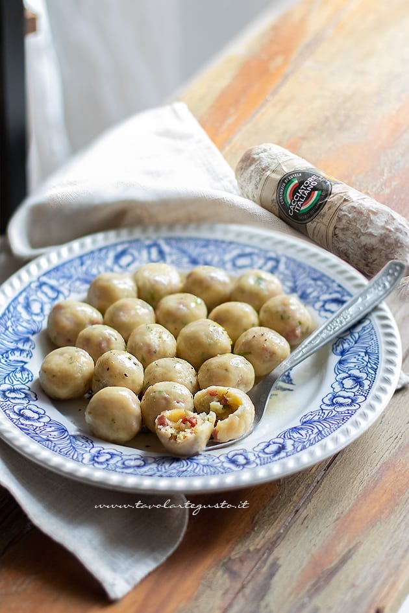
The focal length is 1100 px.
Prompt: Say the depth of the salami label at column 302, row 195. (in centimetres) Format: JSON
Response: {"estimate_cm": 71.1}

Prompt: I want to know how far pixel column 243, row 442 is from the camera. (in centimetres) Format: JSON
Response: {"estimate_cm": 73.8}

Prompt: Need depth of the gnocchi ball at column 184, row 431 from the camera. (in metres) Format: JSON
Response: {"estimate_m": 0.719}

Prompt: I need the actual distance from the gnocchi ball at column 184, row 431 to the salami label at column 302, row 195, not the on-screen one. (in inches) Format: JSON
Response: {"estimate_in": 6.7}

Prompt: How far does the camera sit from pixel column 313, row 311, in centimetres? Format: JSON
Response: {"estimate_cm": 86.5}

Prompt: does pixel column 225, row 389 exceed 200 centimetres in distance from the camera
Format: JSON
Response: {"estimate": false}

